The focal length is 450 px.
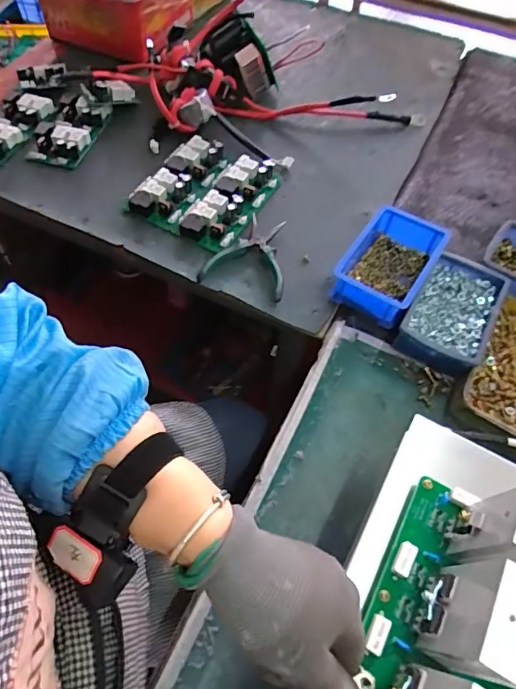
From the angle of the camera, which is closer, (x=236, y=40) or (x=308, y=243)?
(x=308, y=243)

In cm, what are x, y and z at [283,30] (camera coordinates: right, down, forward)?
(5.3, -70.4, 102.5)

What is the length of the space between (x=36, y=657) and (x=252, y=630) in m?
0.11

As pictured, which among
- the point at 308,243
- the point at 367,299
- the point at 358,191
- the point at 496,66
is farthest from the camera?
the point at 496,66

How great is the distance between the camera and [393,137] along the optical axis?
80.4cm

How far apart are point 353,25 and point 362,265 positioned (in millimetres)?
699

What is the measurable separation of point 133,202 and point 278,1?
72.4 centimetres

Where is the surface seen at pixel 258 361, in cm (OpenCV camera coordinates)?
(-0.4, 3.9, 105.1)

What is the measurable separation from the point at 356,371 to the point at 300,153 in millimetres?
414

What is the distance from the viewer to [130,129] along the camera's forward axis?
77.5cm

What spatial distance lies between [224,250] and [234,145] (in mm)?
216

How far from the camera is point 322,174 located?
0.76m

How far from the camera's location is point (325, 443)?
51.1 centimetres

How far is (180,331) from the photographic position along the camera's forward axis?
1173mm

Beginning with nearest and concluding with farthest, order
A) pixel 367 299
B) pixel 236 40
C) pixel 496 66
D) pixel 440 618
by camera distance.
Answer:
pixel 440 618 < pixel 367 299 < pixel 236 40 < pixel 496 66

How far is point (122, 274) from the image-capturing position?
3.944 ft

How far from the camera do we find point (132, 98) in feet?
2.59

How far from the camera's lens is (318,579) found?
275 mm

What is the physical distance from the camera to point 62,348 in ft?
0.88

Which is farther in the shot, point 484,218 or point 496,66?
point 496,66

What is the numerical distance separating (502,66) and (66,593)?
1.14 meters

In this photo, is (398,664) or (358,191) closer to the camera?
(398,664)

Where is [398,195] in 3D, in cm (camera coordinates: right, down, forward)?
(21.6, -23.3, 73.1)
